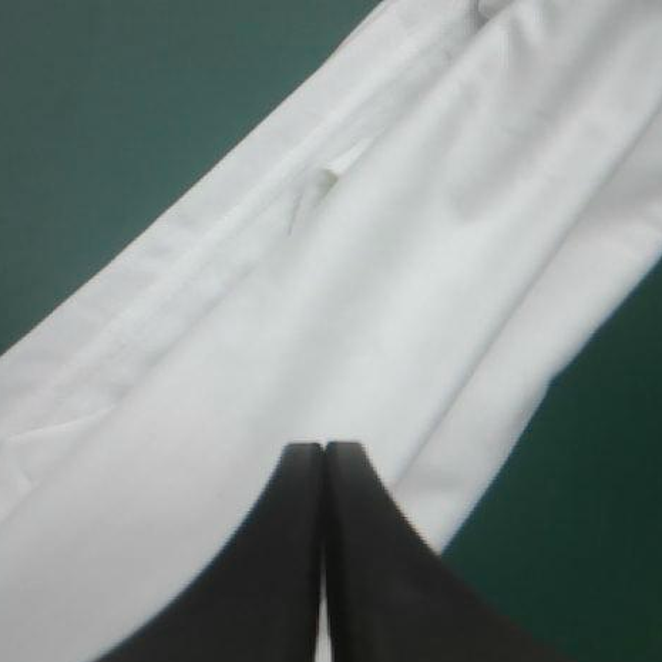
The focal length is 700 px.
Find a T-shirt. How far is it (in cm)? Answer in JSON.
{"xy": [342, 272], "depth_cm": 24.6}
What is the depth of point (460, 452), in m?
0.25
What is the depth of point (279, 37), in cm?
25.6
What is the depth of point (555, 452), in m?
0.26
